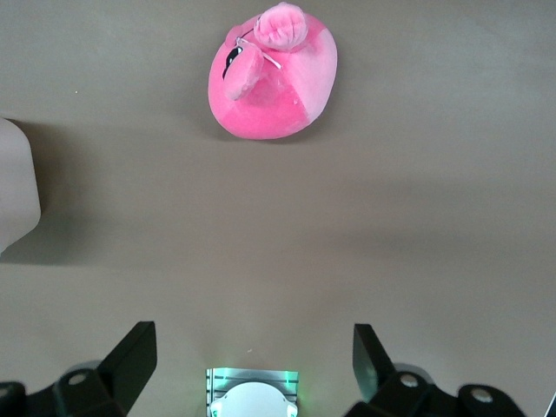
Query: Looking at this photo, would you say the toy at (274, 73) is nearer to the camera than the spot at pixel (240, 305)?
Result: yep
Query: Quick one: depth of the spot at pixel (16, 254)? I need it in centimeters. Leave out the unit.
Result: 60.7
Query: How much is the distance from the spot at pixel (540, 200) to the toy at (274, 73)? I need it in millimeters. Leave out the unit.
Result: 531
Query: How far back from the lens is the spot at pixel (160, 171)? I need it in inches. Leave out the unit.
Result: 22.1
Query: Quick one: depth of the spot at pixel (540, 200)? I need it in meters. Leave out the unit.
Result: 0.589
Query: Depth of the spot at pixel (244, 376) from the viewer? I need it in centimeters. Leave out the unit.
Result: 71.1
